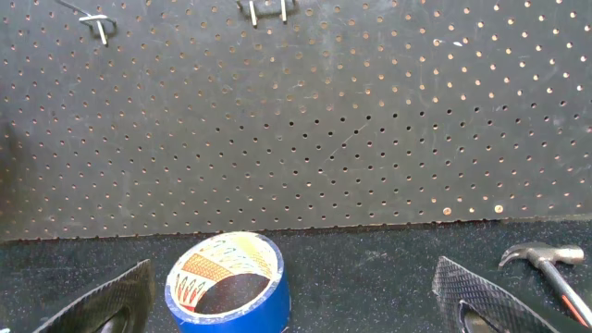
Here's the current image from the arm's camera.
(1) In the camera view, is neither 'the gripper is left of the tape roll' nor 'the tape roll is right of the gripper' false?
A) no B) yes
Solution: A
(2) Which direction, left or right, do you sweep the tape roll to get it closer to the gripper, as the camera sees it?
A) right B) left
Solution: A
